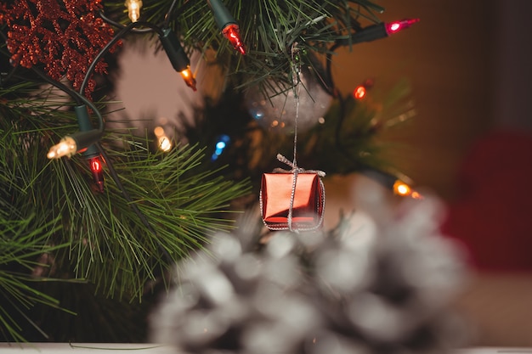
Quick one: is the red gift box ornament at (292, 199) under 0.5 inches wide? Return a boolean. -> False
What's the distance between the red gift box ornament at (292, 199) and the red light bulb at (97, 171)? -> About 3.6 inches.
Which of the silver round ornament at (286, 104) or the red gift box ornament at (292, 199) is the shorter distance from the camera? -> The red gift box ornament.
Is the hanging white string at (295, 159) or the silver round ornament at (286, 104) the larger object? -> The hanging white string.
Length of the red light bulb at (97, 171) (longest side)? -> About 0.6 inches.
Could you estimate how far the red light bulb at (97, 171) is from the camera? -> About 13.7 inches.
